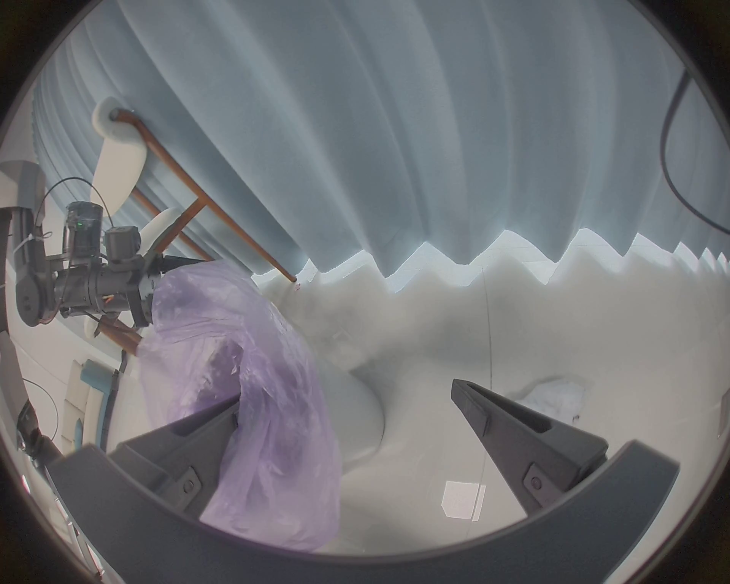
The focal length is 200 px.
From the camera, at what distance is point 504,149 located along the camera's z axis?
0.25m

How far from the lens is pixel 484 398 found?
6.9cm

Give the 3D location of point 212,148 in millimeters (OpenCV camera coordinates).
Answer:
(-373, -350, 338)

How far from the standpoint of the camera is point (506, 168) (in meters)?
0.28

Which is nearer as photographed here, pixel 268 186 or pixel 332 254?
pixel 268 186

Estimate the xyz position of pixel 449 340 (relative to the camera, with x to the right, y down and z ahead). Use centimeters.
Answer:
(16.4, 9.4, 36.0)

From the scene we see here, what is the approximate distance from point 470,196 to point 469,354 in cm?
27.2

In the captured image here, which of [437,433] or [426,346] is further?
[426,346]

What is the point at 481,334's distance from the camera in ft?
1.11

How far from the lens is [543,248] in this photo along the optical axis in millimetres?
317

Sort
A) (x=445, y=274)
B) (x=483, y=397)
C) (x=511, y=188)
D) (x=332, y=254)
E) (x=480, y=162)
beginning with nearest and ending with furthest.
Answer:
(x=483, y=397) < (x=480, y=162) < (x=511, y=188) < (x=445, y=274) < (x=332, y=254)

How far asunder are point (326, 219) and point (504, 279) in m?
0.44

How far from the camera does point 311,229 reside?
19.01 inches

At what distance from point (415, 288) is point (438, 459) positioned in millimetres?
349

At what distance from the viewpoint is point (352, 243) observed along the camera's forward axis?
556 millimetres

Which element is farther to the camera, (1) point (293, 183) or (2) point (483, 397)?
(1) point (293, 183)

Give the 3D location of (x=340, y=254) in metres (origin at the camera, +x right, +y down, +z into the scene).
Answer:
(-0.071, -0.107, 0.566)

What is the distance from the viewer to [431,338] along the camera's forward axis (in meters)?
0.38

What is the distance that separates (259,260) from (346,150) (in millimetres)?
578

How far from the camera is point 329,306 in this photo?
544mm

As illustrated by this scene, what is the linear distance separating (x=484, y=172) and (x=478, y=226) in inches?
3.94

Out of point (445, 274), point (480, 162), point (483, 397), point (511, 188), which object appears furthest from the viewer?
point (445, 274)

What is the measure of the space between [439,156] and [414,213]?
177 mm
